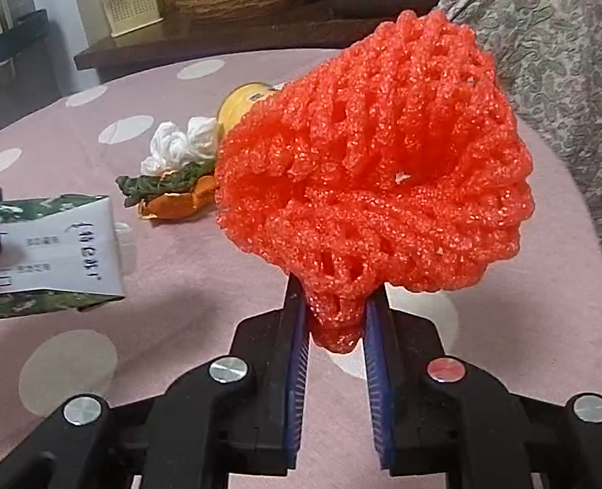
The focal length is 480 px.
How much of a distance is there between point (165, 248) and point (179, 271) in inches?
1.22

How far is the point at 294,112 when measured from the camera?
0.343 feet

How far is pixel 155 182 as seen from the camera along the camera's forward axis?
1.144 feet

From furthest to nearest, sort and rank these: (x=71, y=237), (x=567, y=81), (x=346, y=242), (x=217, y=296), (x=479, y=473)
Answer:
1. (x=567, y=81)
2. (x=217, y=296)
3. (x=71, y=237)
4. (x=346, y=242)
5. (x=479, y=473)

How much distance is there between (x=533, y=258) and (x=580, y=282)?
3.4 centimetres

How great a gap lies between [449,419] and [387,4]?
738 mm

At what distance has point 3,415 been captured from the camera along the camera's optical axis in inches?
9.16

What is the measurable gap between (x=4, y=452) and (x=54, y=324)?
3.93 inches

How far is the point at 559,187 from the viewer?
0.983ft

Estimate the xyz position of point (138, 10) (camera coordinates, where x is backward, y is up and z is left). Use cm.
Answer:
(-99.5, 54.1, 40.1)

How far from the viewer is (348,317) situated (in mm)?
103

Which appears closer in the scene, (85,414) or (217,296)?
(85,414)

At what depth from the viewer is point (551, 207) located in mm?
287

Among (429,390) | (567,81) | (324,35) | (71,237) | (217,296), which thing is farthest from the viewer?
(324,35)

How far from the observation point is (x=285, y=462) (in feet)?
0.236

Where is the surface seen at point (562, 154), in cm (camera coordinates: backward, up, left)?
(-71.5, 14.0, -44.5)

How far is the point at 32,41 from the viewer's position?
0.893 meters

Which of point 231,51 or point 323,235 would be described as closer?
point 323,235

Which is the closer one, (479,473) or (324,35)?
(479,473)

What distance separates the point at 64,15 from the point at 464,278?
3.873ft

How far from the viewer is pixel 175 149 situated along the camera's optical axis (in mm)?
370

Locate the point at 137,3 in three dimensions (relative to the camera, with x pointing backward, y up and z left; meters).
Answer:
(-0.984, 0.555, 0.402)

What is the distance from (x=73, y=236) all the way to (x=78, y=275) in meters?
0.017
